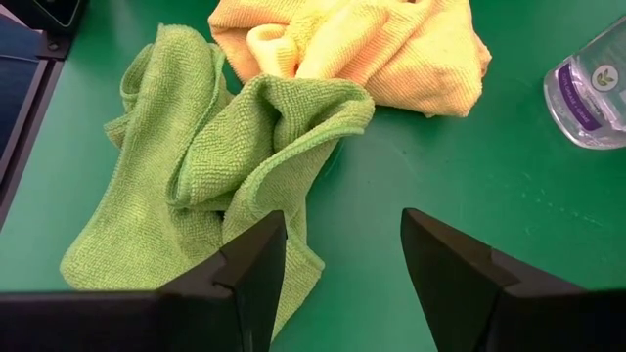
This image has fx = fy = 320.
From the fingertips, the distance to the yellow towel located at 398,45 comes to 5.7 inches.
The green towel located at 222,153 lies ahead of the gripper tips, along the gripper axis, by 2.3 inches.
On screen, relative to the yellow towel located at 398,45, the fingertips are lower.
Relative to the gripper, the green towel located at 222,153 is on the left.
